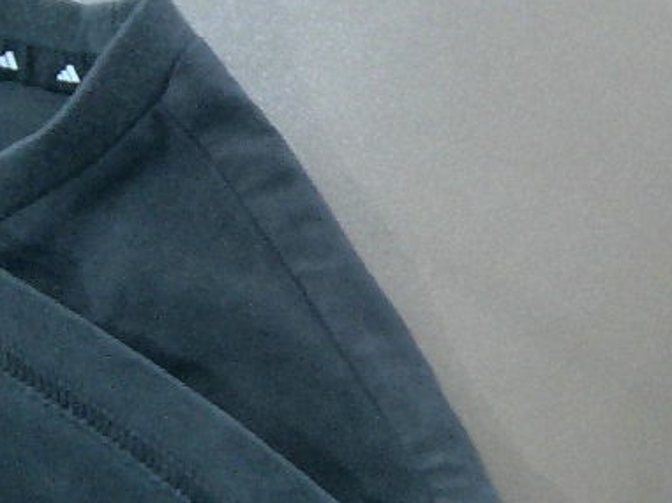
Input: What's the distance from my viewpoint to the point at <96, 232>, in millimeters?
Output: 199
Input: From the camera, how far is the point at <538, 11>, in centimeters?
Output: 20.1
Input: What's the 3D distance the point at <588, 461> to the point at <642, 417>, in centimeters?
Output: 1.5
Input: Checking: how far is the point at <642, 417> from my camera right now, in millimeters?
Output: 175
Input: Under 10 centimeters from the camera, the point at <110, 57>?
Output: No.
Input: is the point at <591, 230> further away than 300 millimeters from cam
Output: No.
